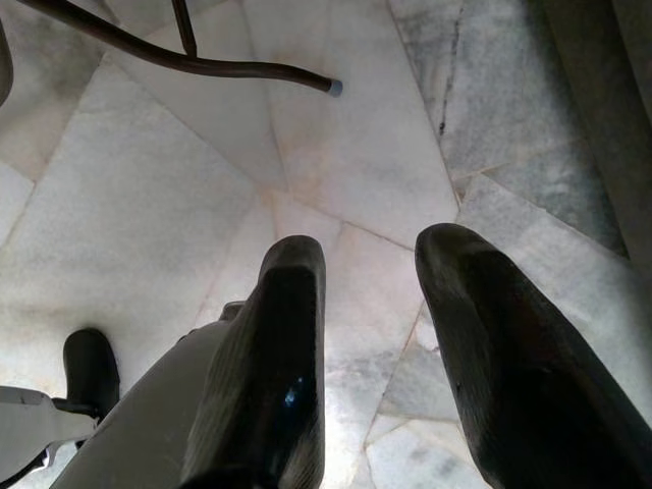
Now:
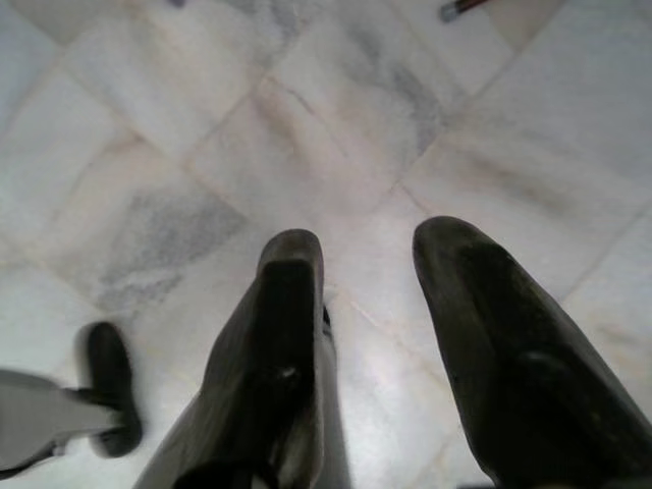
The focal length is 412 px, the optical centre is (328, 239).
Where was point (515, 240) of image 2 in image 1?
hidden
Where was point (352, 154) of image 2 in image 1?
hidden
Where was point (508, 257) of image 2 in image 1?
on the gripper
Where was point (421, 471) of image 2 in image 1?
out of view
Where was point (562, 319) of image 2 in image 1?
on the gripper
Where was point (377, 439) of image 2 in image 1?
out of view
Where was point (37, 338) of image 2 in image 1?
out of view
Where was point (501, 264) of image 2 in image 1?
on the gripper
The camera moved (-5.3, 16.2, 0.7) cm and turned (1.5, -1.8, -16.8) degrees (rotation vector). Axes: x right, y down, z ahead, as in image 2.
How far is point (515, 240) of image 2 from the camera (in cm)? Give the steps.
In image 1: hidden, so can't triangulate
Depth ≈ 64.7 cm
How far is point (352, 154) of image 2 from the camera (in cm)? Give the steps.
In image 1: hidden, so can't triangulate
Depth ≈ 64.9 cm
